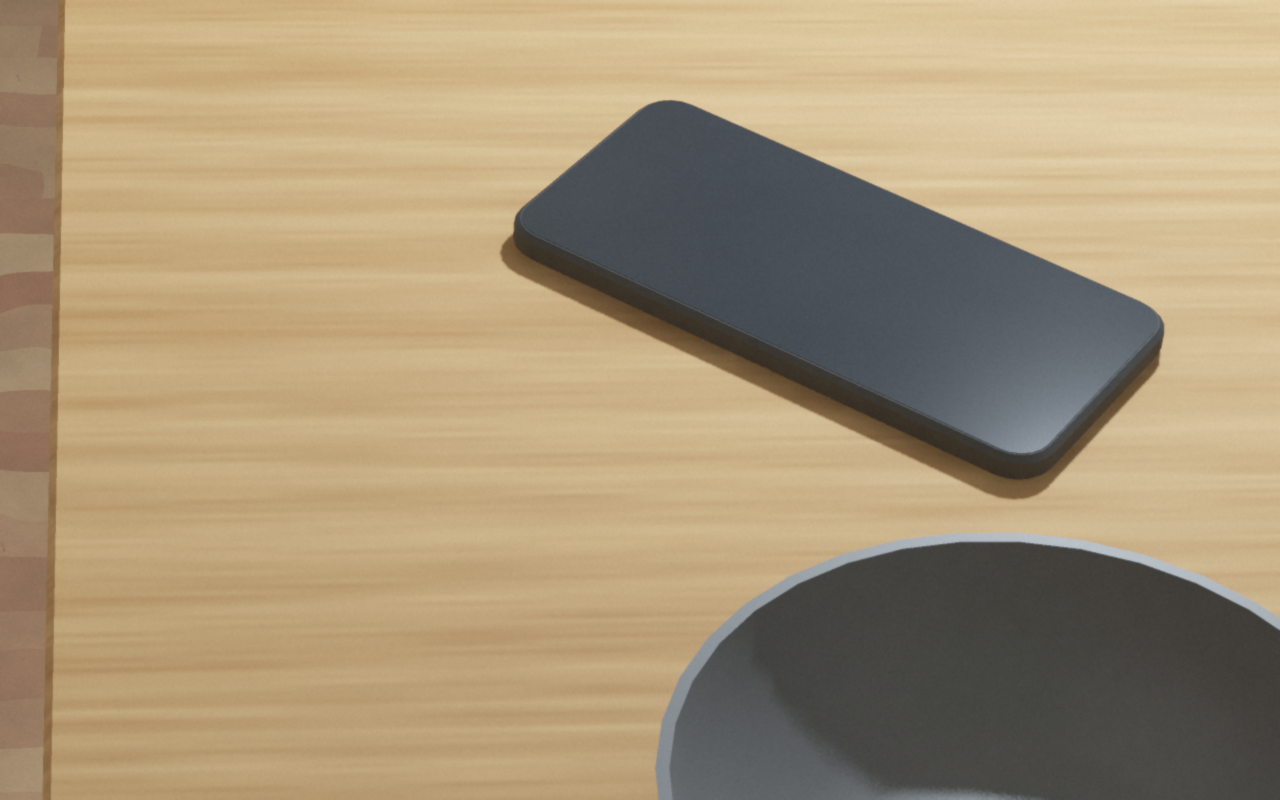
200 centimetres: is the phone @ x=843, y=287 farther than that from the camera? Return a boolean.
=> False
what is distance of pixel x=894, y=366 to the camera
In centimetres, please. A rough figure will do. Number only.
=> 104
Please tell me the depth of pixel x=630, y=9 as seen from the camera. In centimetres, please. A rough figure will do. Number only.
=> 117
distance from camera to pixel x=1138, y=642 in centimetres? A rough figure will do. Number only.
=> 94
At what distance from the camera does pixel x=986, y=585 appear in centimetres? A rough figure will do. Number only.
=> 94
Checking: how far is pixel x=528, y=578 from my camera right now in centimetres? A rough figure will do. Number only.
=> 98
